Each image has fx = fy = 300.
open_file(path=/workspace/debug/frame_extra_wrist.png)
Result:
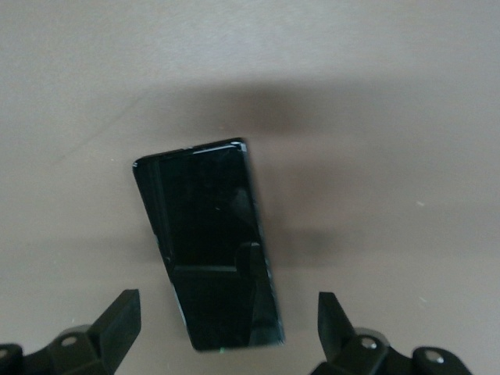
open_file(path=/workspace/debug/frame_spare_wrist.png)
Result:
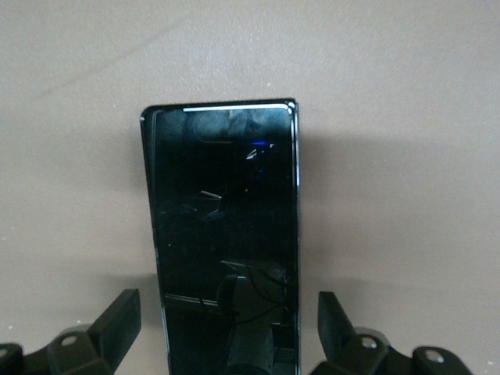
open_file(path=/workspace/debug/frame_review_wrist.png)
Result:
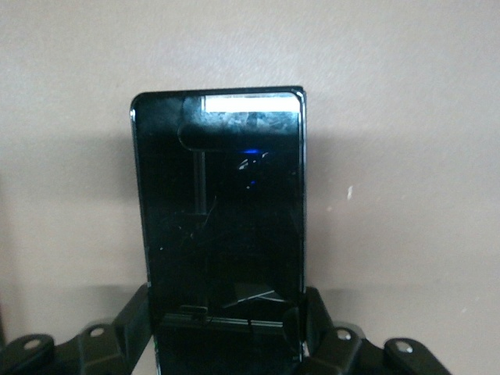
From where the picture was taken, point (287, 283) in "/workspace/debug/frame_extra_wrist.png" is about nine inches away.
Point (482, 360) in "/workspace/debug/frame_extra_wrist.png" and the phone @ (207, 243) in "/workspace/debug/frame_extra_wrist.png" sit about nine inches from each other.
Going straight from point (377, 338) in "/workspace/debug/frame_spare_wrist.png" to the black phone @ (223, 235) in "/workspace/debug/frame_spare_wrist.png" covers three inches.
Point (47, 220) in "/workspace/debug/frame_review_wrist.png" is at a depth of six inches.
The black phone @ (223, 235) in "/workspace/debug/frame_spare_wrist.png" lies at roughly six inches from the camera.
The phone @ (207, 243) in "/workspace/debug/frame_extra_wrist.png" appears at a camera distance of eight inches.
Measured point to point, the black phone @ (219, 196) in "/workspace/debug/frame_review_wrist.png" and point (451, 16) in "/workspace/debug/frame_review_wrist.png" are five inches apart.
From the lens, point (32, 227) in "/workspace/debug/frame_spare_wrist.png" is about six inches away.
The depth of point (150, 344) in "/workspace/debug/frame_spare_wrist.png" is seven inches.
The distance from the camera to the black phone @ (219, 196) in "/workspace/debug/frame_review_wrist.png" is five inches.
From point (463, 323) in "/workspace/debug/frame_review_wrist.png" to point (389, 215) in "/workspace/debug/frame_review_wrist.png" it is three inches.
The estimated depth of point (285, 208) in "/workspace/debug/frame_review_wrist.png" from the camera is five inches.
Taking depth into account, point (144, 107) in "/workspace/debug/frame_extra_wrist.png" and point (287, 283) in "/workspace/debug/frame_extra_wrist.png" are six inches apart.
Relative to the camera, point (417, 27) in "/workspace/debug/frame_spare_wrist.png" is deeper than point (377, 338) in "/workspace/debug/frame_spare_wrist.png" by one inch.
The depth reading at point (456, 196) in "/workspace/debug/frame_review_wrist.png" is five inches.
